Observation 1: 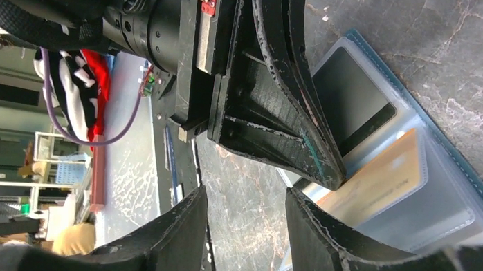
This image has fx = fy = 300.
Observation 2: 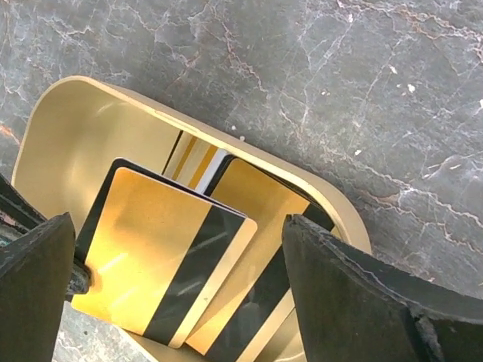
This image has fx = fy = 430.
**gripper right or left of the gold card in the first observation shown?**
left

